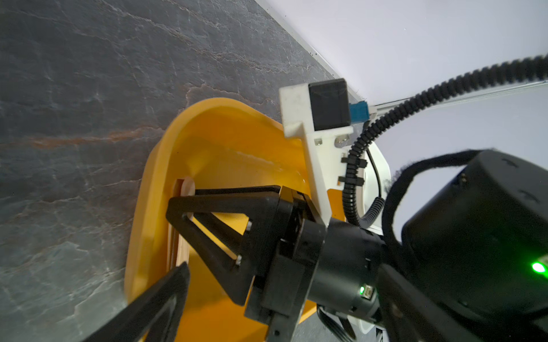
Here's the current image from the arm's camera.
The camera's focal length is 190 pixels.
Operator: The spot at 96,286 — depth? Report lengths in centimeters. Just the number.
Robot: 12.4
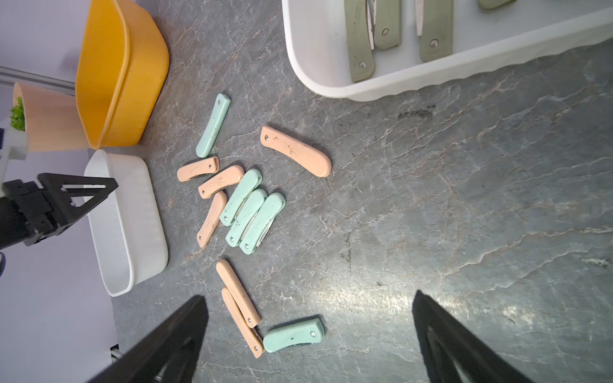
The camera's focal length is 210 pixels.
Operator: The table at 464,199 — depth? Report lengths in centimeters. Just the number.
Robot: 16.8
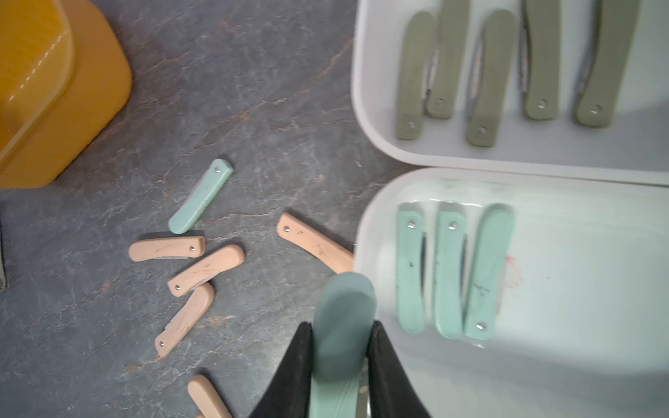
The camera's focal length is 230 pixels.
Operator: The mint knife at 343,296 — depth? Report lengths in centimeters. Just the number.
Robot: 8.1
